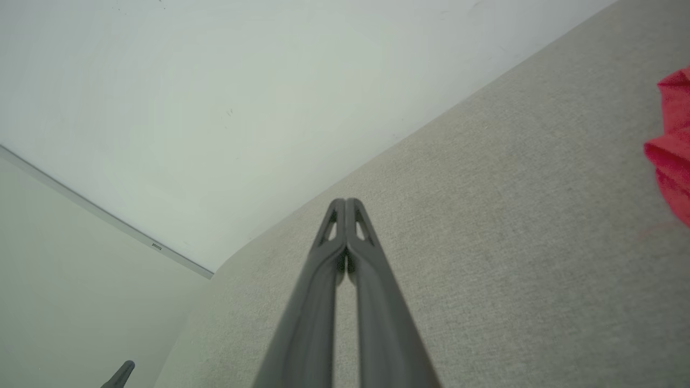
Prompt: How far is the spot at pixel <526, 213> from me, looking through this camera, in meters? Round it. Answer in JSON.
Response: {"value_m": 0.21}

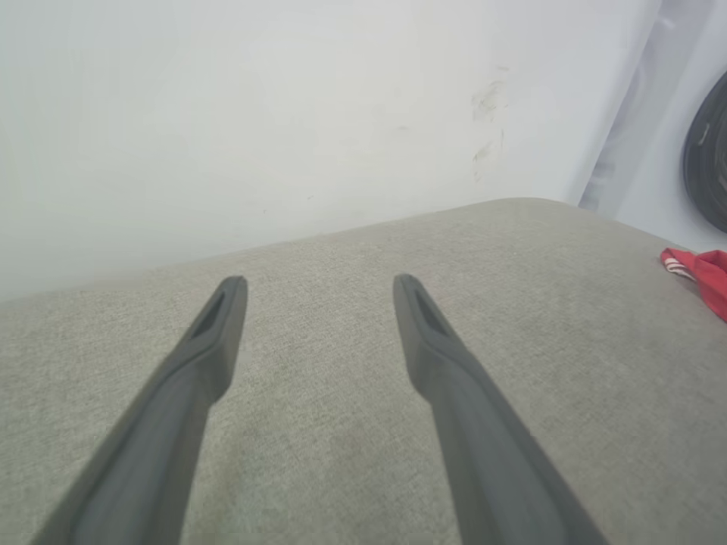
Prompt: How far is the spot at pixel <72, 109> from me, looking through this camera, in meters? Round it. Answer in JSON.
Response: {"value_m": 0.33}

